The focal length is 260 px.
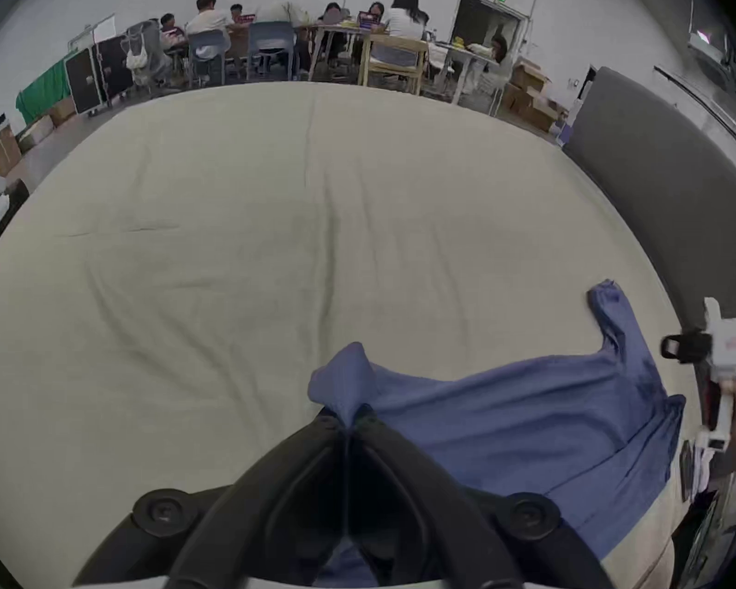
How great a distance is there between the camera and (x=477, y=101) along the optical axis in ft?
10.116

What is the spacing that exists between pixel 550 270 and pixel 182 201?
1.826 feet

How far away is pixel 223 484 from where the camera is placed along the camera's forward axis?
0.146m

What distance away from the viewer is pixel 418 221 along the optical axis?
1.120 ft

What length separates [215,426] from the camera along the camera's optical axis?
17.0 cm

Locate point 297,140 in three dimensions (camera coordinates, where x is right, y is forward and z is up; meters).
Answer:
(-0.128, 0.427, 0.291)

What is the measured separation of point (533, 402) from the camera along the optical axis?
0.203 meters

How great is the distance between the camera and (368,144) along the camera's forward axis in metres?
0.453

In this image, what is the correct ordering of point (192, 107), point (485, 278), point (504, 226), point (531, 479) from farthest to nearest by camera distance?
point (192, 107), point (504, 226), point (485, 278), point (531, 479)

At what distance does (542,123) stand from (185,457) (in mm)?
5713

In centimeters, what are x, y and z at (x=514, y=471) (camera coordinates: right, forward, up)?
(11.6, 15.4, -13.6)

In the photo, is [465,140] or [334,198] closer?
[334,198]

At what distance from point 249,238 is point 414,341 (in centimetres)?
21.3

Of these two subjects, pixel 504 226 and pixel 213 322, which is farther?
pixel 504 226

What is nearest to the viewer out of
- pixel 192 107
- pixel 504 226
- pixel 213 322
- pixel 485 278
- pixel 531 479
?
pixel 531 479

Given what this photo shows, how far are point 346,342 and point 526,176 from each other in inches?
24.19

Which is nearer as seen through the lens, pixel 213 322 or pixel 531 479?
pixel 531 479

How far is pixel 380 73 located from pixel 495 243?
2.700m

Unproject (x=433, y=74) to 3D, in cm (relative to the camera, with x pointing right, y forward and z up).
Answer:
(103.2, 288.8, 319.7)

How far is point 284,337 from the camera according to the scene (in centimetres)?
22.3

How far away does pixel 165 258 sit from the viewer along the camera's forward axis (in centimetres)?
24.3

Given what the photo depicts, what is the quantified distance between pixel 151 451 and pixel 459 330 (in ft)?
1.018

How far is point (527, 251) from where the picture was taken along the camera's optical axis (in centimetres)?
35.8
